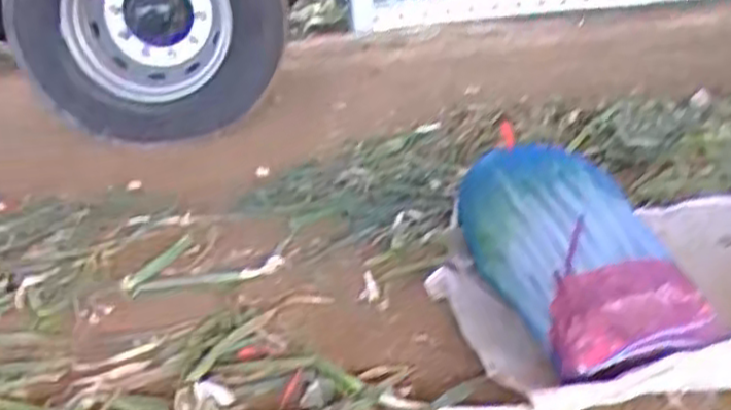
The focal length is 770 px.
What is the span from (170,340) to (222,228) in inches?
19.37

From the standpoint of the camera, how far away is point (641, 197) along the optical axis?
2.026 meters

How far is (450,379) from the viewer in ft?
4.202

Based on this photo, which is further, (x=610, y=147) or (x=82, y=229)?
(x=610, y=147)

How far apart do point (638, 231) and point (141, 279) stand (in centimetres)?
100.9

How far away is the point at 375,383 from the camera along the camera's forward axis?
125.2 cm

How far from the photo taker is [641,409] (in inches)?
46.31

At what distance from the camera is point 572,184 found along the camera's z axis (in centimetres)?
148.2

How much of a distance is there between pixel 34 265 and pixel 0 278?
0.077 meters

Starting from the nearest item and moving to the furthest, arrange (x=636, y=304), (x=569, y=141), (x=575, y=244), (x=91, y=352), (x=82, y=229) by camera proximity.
(x=636, y=304), (x=575, y=244), (x=91, y=352), (x=82, y=229), (x=569, y=141)

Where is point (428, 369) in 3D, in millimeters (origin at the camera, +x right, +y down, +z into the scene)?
(109, 282, 1314)

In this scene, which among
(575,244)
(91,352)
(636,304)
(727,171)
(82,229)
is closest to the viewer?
(636,304)

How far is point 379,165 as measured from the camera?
2488 mm

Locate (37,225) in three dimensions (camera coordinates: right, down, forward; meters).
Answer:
(-0.799, 0.049, 1.878)

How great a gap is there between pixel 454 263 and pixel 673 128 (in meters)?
1.088

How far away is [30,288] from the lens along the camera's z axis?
1633mm

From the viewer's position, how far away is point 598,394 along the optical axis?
1123mm

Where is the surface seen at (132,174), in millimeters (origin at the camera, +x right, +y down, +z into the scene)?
(-694, -90, 2292)

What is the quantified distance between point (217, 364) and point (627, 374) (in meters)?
0.680

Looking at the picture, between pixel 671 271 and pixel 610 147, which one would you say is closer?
pixel 671 271

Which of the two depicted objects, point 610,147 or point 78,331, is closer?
point 78,331

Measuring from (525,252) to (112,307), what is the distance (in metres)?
0.823

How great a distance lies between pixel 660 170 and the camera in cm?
213.7
